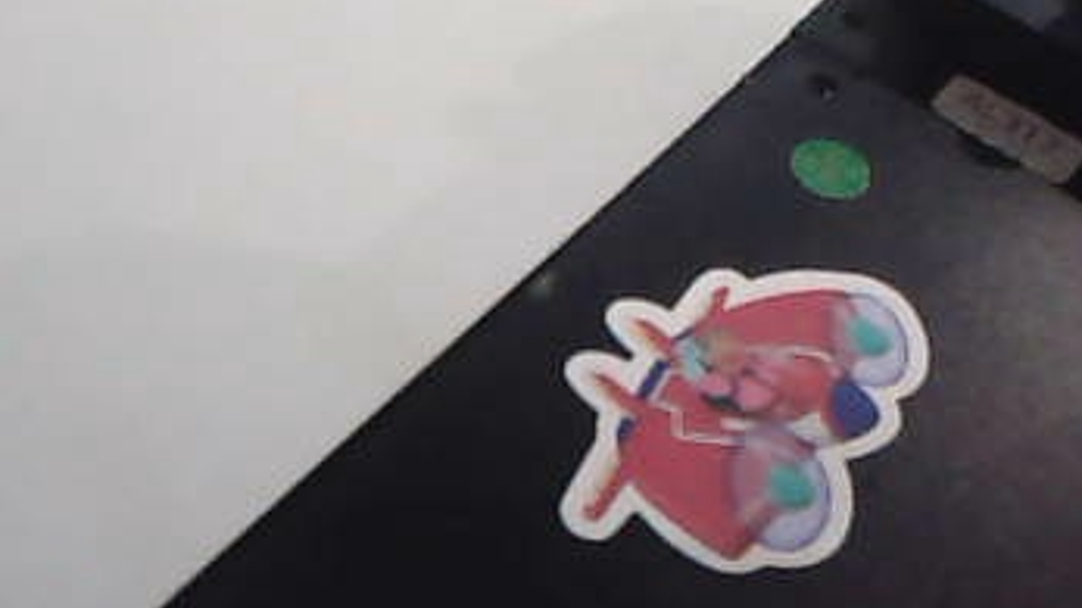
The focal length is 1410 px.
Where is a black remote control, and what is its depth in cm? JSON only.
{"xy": [781, 578], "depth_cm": 14.6}
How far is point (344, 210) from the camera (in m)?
0.20
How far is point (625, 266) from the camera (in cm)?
17.0
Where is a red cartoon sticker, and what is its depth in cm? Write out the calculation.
Pixel: (740, 403)
Edge pixels: (595, 417), (898, 425)
Apparent size = √((898 - 595)² + (425 - 417)²) = 303 px
True size ≈ 3.5 cm
Depth = focal length × true size / apparent size = 1410 × 3.5 / 303 = 16.3 cm
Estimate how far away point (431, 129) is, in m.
0.21
